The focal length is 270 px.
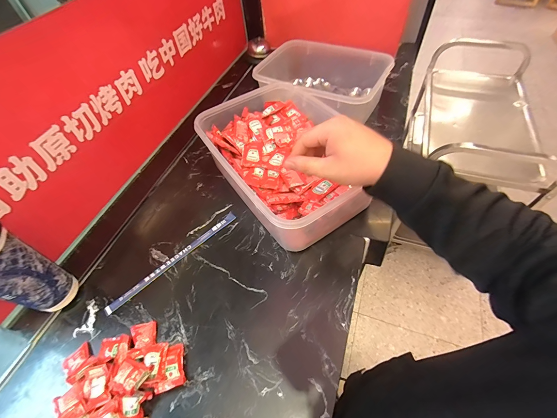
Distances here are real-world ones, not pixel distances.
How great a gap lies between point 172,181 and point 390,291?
1.431 metres

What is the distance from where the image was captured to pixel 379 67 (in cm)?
70.0

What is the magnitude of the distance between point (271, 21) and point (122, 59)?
1.826 ft

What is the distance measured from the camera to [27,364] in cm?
40.0

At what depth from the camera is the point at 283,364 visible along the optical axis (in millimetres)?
378

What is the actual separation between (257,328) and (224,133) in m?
0.381

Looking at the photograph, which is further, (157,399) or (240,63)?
(240,63)

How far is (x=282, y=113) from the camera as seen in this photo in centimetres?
61.1

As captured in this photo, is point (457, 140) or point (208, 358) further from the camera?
point (457, 140)

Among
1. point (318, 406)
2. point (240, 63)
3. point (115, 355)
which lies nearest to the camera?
point (318, 406)

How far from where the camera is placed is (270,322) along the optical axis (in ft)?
1.354

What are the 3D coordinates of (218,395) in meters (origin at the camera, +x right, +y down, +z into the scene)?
(-0.080, 0.251, 0.364)

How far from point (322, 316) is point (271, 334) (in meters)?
0.080

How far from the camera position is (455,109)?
4.709ft

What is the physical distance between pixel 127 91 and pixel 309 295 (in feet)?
1.726

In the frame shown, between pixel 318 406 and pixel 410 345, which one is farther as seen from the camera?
pixel 410 345

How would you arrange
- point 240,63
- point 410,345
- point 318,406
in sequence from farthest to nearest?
point 410,345 > point 240,63 > point 318,406

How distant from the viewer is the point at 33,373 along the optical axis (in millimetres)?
389

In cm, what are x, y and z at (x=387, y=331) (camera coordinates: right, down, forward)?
(58.0, 65.2, 143.8)

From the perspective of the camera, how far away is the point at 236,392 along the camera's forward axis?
364 millimetres

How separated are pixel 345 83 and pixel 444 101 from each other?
978 millimetres

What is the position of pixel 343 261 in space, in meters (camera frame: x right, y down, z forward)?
(0.110, 0.090, 0.459)

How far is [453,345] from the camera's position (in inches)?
54.56
